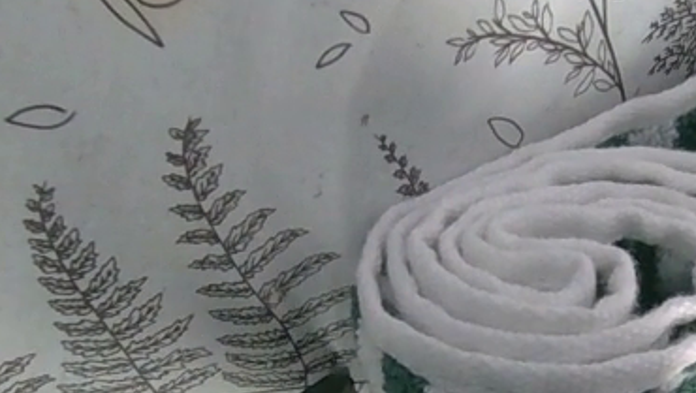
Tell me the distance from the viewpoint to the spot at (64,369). 12.5cm
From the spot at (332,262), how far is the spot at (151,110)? 3.9cm
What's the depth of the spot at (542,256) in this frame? 12.0cm
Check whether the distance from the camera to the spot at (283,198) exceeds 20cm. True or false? false
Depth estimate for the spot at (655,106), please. 13.6cm
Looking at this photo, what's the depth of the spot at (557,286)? 11.9cm
